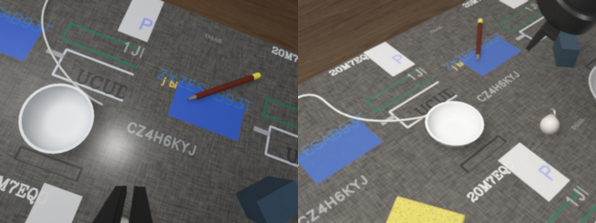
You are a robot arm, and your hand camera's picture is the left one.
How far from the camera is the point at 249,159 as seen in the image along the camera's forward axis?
0.251 metres

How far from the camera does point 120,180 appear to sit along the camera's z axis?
0.226m

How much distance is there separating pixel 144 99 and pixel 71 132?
10.8 cm

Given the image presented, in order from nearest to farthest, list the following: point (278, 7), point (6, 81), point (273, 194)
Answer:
point (273, 194) < point (6, 81) < point (278, 7)

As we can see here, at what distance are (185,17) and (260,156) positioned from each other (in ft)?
0.829

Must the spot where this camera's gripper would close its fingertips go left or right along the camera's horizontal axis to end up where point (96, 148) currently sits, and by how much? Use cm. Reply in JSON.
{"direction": "left", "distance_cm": 5.8}

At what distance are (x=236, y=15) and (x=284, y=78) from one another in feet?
3.790

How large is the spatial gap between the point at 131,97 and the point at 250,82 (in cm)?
19.2

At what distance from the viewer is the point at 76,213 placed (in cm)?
21.2

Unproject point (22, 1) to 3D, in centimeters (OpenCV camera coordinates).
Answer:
(-19.7, -17.2, 27.0)

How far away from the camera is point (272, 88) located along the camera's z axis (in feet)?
0.926

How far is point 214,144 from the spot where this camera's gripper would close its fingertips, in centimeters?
18.0

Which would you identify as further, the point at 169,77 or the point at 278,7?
the point at 278,7

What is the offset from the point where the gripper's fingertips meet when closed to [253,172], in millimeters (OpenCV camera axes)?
(159, 39, 142)

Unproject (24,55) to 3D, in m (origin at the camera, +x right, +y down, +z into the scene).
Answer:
(-0.179, -0.081, 0.250)

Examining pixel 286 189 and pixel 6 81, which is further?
pixel 6 81

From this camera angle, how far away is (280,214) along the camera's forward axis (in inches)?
7.79

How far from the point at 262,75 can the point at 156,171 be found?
231mm

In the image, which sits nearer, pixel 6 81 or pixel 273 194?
pixel 273 194

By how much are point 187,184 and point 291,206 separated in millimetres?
118

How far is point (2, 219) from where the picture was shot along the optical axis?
203 mm

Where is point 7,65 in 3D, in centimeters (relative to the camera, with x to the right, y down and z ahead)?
(-19.9, -6.5, 24.4)

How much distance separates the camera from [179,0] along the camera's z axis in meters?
1.176

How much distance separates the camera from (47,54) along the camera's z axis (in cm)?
25.4

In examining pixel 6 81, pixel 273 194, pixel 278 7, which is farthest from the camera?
pixel 278 7

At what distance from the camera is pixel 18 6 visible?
26.7 centimetres

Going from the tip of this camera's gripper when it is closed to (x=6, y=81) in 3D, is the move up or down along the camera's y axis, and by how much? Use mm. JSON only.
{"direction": "up", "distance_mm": 88}
